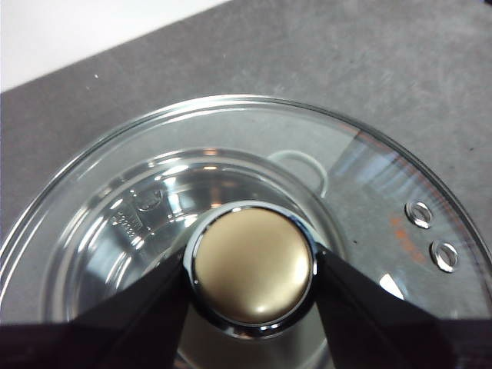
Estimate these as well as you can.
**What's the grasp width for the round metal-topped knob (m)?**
0.035

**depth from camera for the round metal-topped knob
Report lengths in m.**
0.102

